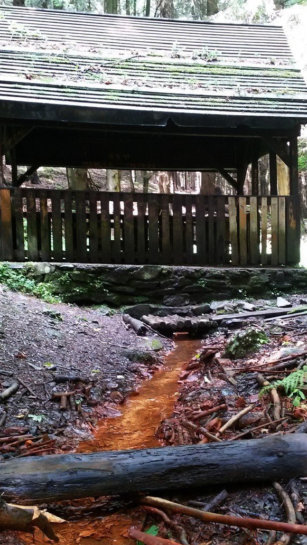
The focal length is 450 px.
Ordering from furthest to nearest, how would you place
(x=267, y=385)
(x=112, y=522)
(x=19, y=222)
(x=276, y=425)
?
1. (x=19, y=222)
2. (x=267, y=385)
3. (x=276, y=425)
4. (x=112, y=522)

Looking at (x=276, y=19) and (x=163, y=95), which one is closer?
(x=163, y=95)

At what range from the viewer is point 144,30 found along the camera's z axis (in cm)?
1136

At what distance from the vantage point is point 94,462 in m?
2.90

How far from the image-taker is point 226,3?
18.6 m

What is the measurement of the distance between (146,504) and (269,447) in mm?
904

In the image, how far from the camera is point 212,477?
2.91 m

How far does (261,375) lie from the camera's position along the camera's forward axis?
487 centimetres

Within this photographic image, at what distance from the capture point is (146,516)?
9.29ft

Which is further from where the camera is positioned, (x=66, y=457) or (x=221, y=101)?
(x=221, y=101)

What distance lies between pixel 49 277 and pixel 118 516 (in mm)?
6525

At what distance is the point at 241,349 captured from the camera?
6.05 m

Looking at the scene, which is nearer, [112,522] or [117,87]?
[112,522]

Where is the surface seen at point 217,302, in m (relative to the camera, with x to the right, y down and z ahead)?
(1.31, 0.63, 9.14)

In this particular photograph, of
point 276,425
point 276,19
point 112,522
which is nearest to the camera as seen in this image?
point 112,522

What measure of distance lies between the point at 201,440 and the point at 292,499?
1055 millimetres

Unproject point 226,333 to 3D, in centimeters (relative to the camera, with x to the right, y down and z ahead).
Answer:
(124, 103, 754)

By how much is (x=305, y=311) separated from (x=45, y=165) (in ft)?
23.9

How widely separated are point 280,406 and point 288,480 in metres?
1.08

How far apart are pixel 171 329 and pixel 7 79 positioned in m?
5.50

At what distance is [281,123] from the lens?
894 cm

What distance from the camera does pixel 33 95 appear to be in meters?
8.41

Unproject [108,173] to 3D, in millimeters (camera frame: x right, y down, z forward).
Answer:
(-1612, -3545, 16635)
